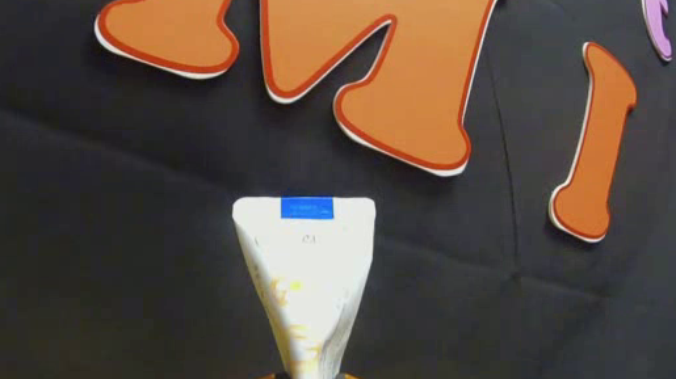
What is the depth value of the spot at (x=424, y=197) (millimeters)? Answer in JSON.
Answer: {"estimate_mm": 407}
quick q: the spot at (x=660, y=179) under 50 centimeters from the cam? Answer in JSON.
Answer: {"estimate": false}
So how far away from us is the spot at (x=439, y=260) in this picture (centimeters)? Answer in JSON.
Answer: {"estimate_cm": 42.3}
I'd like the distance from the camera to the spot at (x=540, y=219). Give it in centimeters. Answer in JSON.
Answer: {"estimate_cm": 47.5}
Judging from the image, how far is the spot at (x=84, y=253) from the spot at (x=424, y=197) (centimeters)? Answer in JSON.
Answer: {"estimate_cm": 31.7}
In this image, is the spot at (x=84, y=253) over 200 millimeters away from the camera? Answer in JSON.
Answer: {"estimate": true}
